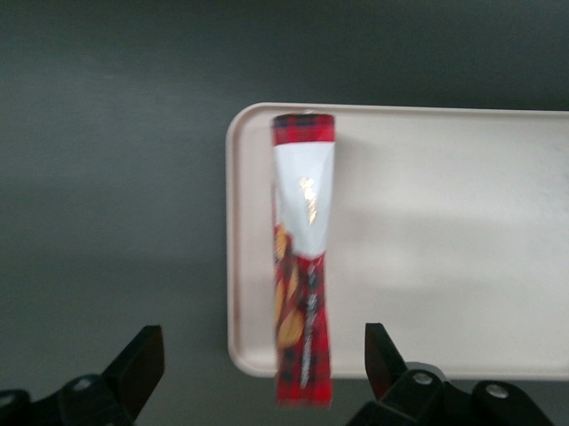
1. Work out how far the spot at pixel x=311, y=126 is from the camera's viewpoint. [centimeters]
22.2 cm
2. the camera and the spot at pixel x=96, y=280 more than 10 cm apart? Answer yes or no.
yes
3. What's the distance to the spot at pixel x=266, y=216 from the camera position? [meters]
0.327 m
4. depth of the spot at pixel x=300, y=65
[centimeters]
30.5 cm
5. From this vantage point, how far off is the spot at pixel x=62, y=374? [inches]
14.0 in
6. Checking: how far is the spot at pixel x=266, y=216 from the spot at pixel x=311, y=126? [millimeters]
125 mm
